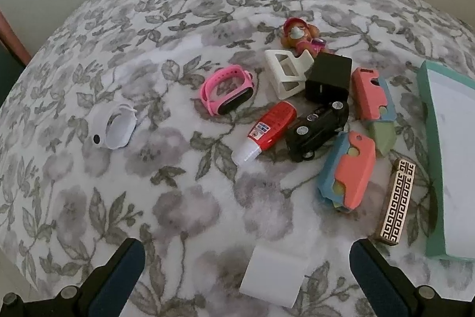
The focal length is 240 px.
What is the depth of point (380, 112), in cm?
21.1
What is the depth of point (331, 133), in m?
0.218
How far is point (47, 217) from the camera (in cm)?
22.8
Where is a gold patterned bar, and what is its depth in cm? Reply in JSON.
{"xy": [401, 182], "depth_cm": 18.6}
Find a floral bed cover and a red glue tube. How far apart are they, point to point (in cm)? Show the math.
Floral bed cover: pixel (57, 200), depth ≈ 23.6 cm
Red glue tube: pixel (269, 129), depth ≈ 21.5 cm
Offset in the image plane ≈ 26.8 cm
Depth offset = 23.6 - 21.5 = 2.1 cm
Straight-line distance = sqrt(offset in the image plane^2 + depth offset^2) = sqrt(26.8^2 + 2.1^2) = 26.9 cm
